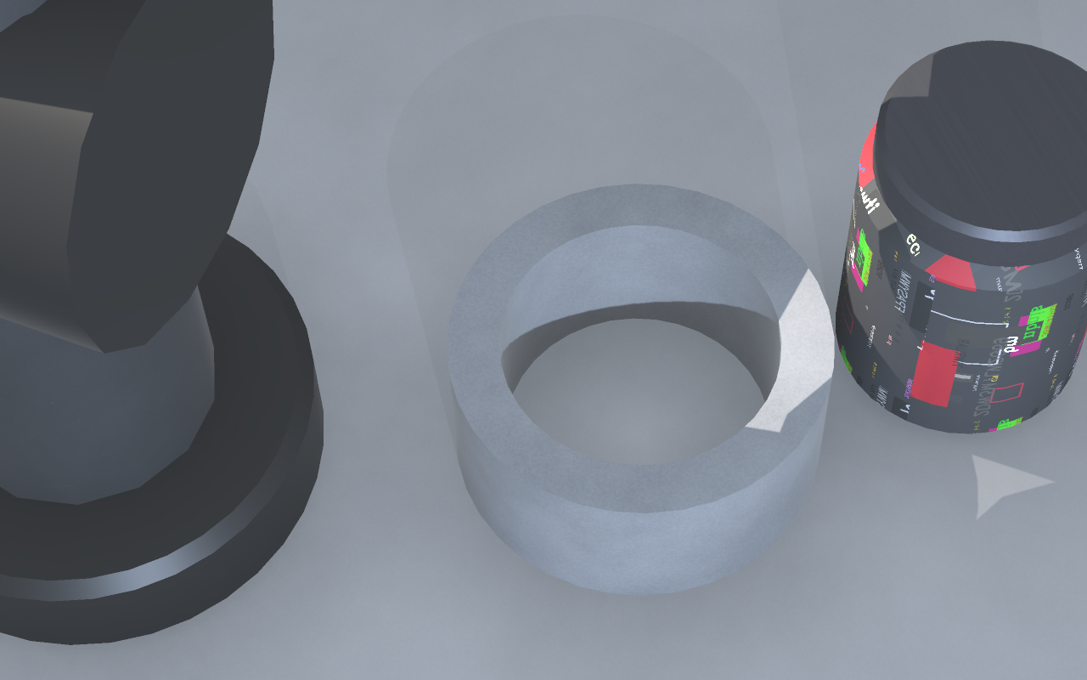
I'd like the distance from the camera to the jar at (970, 239).
Answer: It's 0.589 m away.
camera to the spot at (227, 71) distance pls
Answer: I'd say 0.532 m.
Is the camera closer to the spot at (39, 524) than to the spot at (351, 107)? Yes or no?
Answer: yes
Can you tell how far the spot at (529, 341) is from the camera?
Answer: 0.673 m from the camera.
Let me know the depth of the spot at (1003, 295).
Answer: Looks like 0.602 m.
What's the z-distance of the spot at (395, 501) from the camera?
Answer: Its depth is about 0.661 m.
So how far away from us is the spot at (194, 567) in this picture?
Answer: About 0.619 m from the camera.
How far off is the jar at (970, 239) from the spot at (395, 501)?
Answer: I'd say 0.180 m.
